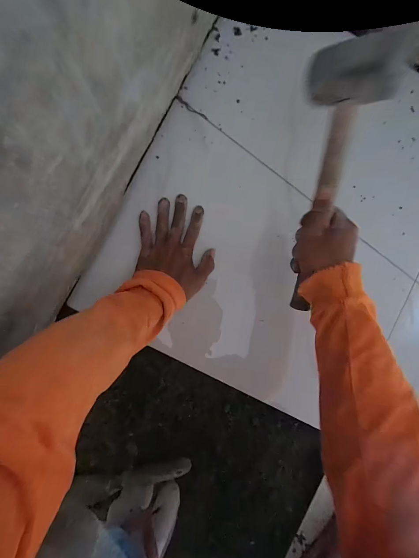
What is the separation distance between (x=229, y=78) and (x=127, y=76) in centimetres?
25.6

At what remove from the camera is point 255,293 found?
1.888 feet

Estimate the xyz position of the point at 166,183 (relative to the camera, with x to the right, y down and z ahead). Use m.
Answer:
(-0.069, -0.152, 0.438)

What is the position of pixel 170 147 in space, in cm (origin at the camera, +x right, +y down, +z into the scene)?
(-6.0, -20.6, 43.3)

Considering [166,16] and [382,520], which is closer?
[382,520]

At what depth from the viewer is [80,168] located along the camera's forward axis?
260 millimetres

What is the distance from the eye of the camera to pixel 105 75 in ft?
0.75

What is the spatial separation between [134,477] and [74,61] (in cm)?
53.4

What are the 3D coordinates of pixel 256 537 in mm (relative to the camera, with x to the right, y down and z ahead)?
(77, 425, 454)

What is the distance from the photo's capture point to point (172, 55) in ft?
1.07

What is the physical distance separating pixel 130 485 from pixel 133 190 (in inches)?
18.49

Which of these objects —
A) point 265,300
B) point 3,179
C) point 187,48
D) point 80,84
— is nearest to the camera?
point 3,179

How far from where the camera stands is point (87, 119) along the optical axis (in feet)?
0.77

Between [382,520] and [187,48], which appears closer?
[382,520]

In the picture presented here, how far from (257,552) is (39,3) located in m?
0.69

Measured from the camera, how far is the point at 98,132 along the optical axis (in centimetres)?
25.7

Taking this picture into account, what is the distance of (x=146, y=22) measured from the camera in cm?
25.0

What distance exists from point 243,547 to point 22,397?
1.625 ft

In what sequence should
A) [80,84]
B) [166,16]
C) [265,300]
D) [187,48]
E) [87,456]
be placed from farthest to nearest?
[265,300], [87,456], [187,48], [166,16], [80,84]

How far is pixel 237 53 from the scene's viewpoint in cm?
44.8

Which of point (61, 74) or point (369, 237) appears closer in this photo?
point (61, 74)

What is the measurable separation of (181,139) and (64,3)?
0.28 metres

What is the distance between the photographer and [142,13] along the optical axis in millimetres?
238
